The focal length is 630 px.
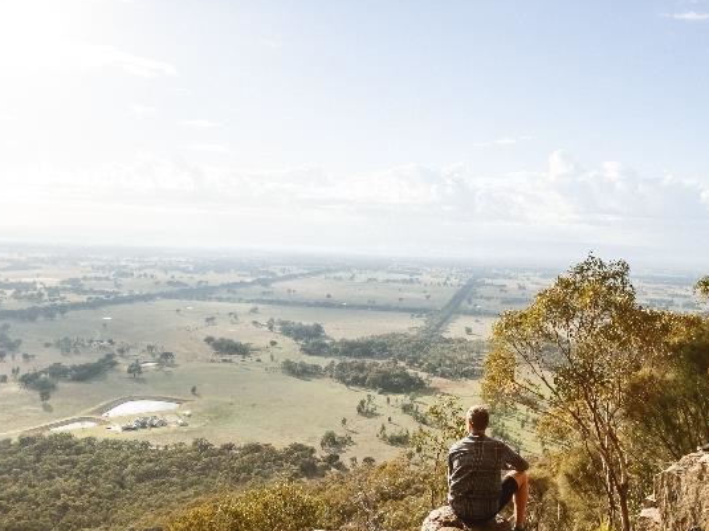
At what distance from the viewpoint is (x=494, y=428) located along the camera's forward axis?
1600 inches

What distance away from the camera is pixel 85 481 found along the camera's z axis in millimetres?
74408

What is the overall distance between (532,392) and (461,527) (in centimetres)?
1295

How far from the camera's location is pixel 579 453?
24.0 m

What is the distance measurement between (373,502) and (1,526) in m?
43.8

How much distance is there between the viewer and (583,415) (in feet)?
71.0

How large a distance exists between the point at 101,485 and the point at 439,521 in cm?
7244

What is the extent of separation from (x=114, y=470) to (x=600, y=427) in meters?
70.2

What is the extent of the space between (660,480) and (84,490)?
73578 millimetres

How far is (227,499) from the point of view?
33402mm

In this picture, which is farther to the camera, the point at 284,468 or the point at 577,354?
the point at 284,468

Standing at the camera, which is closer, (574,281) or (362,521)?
(574,281)

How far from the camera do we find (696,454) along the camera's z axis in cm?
974

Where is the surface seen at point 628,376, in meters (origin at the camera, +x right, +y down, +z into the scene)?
(8.85, 3.55, 19.79)

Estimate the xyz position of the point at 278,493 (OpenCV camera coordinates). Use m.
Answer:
(-3.62, 11.17, 31.15)

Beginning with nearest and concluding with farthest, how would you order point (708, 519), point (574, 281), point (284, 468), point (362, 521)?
point (708, 519) → point (574, 281) → point (362, 521) → point (284, 468)

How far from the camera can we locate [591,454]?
903 inches

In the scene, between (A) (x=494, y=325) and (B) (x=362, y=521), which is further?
(B) (x=362, y=521)

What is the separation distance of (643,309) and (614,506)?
6.21m

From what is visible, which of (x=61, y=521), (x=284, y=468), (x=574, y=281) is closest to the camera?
(x=574, y=281)

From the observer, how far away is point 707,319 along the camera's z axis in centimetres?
2173

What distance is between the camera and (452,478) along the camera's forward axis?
8.86 metres

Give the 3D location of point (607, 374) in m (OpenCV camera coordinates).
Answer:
(8.12, 3.44, 19.72)
